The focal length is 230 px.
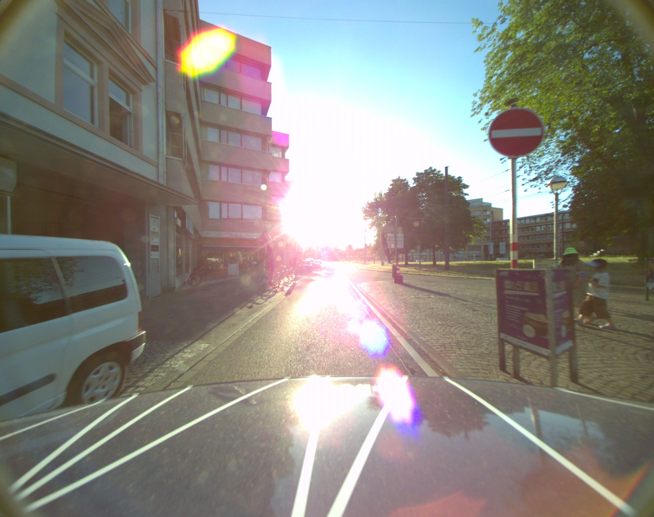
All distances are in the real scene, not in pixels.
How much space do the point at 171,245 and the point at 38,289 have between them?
879 cm

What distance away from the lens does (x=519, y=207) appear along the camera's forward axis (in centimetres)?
258

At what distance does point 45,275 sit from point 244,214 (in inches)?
976

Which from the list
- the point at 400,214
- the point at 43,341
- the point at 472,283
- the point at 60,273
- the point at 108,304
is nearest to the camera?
the point at 43,341

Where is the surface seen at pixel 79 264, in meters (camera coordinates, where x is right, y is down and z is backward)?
(-2.50, 0.03, -2.31)

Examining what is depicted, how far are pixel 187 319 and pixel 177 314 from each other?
695mm

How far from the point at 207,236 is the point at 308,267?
11.2 meters

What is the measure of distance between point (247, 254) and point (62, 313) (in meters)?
33.4

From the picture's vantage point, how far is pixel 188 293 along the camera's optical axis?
10.2 metres

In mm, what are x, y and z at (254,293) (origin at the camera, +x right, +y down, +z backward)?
(-3591, 1569, -11198)

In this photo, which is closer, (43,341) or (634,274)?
(43,341)

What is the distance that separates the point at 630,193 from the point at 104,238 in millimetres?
27296

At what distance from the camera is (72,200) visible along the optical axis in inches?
304

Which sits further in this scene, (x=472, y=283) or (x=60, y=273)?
(x=472, y=283)

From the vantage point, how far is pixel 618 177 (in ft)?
49.9

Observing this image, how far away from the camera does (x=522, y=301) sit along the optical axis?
2489 mm

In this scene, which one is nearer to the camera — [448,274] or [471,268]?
[448,274]

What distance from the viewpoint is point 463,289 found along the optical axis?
10675mm

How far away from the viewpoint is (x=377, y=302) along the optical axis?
8225 millimetres

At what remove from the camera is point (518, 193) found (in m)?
2.61

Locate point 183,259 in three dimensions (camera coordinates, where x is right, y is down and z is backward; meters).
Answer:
(-7.81, -0.07, -12.36)

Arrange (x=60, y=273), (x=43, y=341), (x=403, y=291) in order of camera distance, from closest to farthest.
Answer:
(x=43, y=341)
(x=60, y=273)
(x=403, y=291)

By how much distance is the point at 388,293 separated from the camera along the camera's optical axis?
10.1 m
